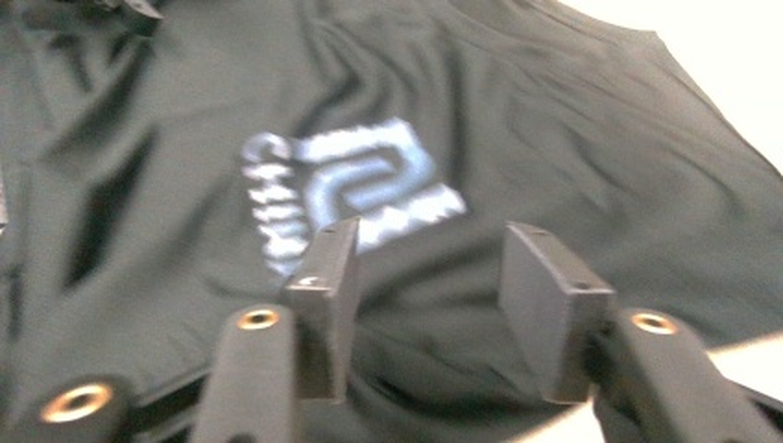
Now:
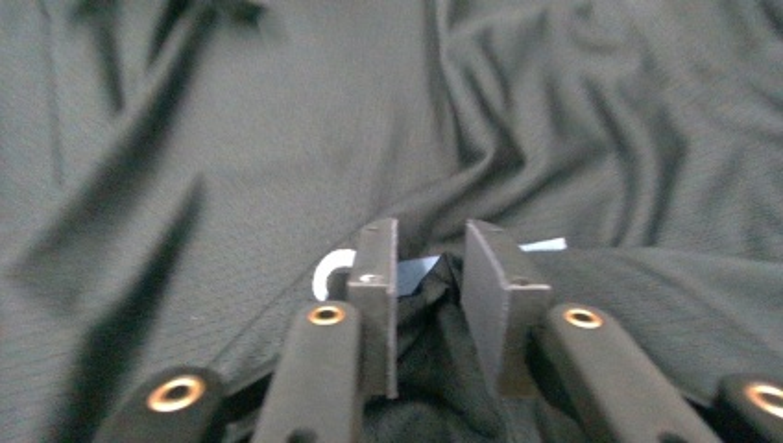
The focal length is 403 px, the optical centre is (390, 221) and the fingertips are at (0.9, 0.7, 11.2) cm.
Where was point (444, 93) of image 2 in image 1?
[317, 59]
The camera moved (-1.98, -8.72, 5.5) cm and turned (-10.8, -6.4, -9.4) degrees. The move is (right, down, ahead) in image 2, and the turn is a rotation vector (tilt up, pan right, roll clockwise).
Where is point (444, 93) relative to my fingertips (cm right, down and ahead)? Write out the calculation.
Match in image 1: (317, 59)
Lens distortion: small
With the camera's turn undone = (317, 59) rotated by (10.8, 6.4, 9.4) degrees = (394, -42)
Disparity in y = -42 - 93 = -135 px
Pixels from centre = -42 - 221 = -263 px
Depth = (focal length × move down - pixels from centre × move ahead) / disparity = (403 × (-8.72) - (-263) × 5.5) / (-135) = (-3514.16 - (-1446.5)) / (-135) = -2067.66 / (-135) = 15.3 cm
Right of the camera = (x - centre x) × depth / focal length = (444 - 390) × 15.3 / 403 = 2.1 cm
Down from the camera = (y - centre y) × depth / focal length = (93 - 221) × 15.3 / 403 = -4.9 cm
Offset = (right, down, depth) - fingertips = (2.1, -4.9, 15.3) - (0.9, 0.7, 11.2) = (1.2, -5.6, 4.1) cm
Between the fingers? no
